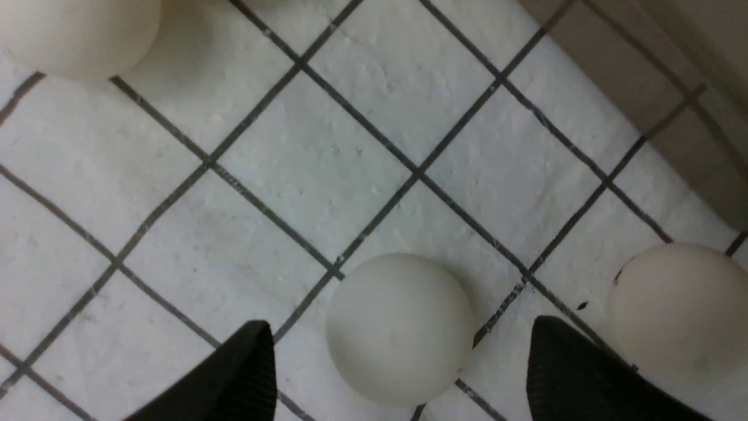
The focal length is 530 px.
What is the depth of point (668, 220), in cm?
17.6
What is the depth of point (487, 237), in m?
0.167
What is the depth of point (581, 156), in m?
0.171
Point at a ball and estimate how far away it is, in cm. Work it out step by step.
Position in the image: (401, 328)
Edges: (368, 397), (430, 260)
Size in pixels = sqrt((430 - 368)^2 + (397 - 260)^2) = 150 px
Actual size: about 4.4 cm
Depth = focal length * actual size / size in pixels = 530 * 4.4 / 150 = 15.5 cm
